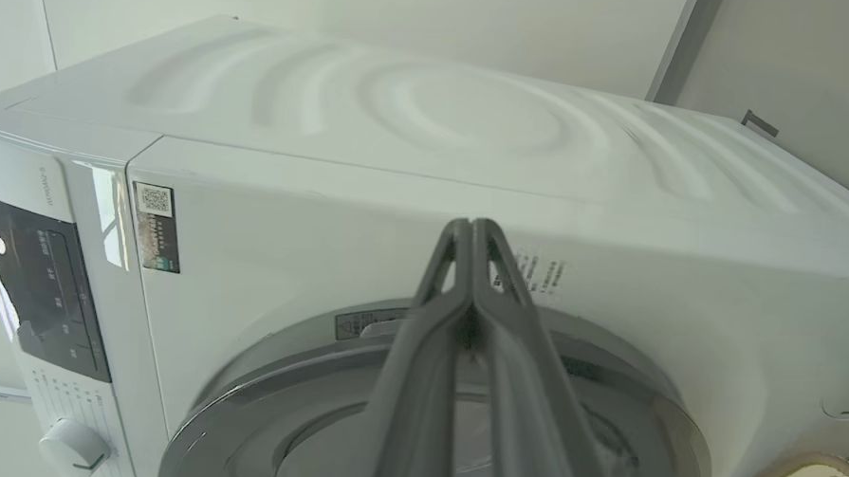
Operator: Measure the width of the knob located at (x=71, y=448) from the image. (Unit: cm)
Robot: approximately 5.2 cm
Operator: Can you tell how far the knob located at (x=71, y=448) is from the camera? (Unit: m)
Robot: approximately 0.391 m
